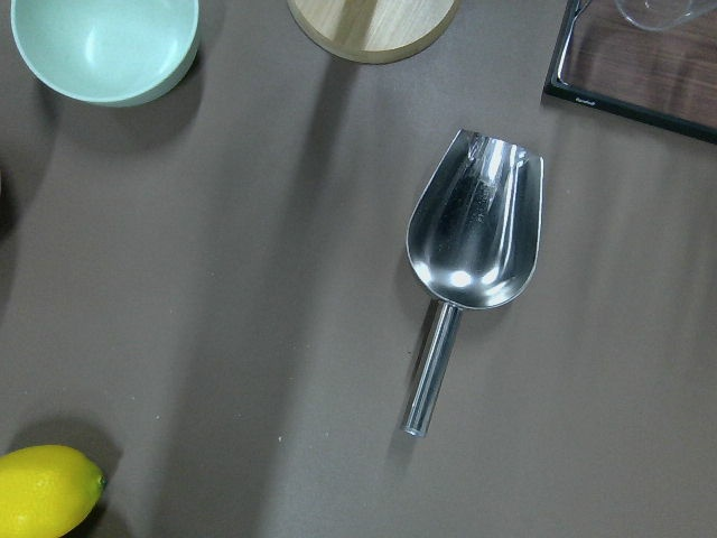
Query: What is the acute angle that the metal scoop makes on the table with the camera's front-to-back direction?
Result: 10 degrees
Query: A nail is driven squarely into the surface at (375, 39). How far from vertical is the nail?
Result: 2 degrees
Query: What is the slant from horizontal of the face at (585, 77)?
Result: 2 degrees
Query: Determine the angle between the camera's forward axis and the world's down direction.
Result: 4 degrees
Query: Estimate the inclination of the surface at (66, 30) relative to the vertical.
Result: 39 degrees
